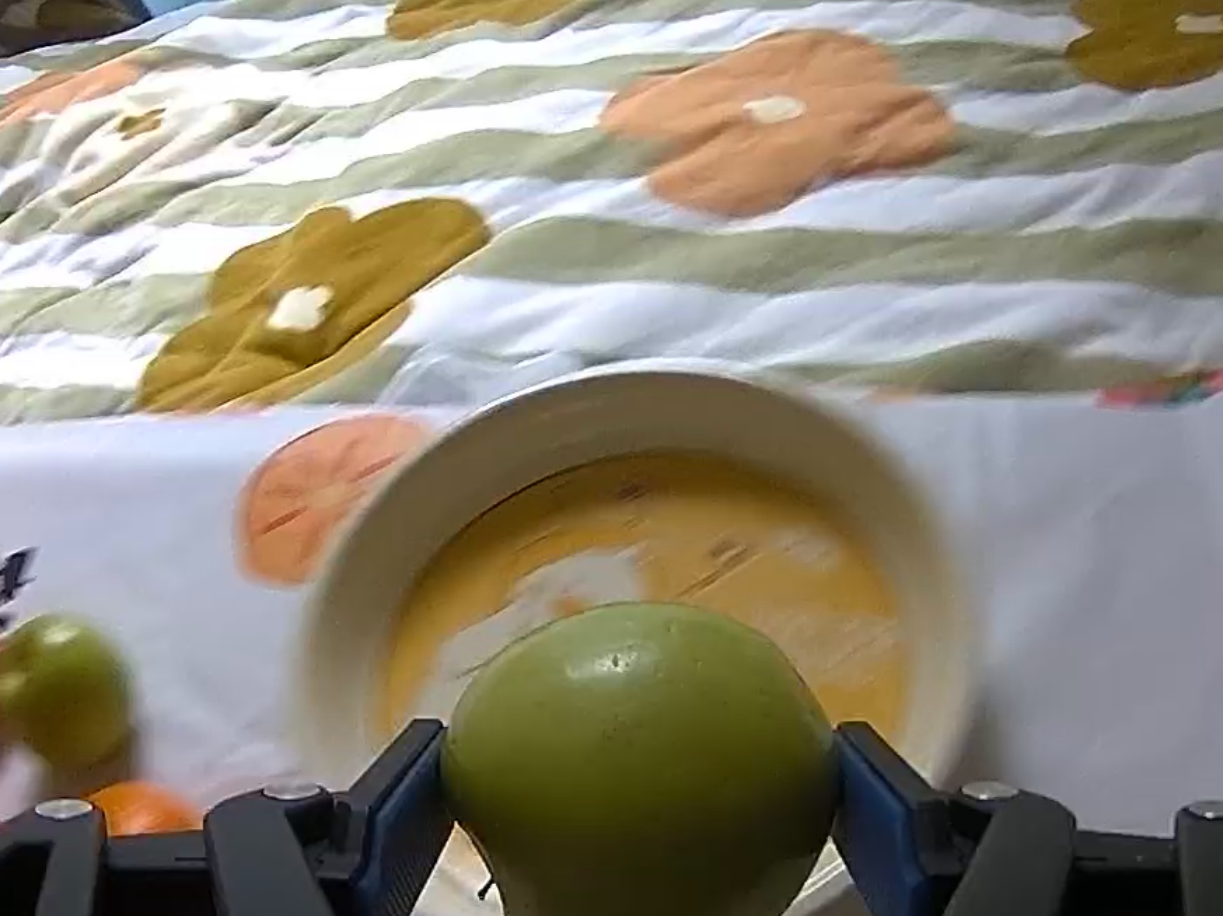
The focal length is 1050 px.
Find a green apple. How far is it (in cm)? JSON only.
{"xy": [640, 792], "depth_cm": 11.2}
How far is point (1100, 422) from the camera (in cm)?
34.3
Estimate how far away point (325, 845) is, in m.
0.10
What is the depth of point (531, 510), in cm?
35.4
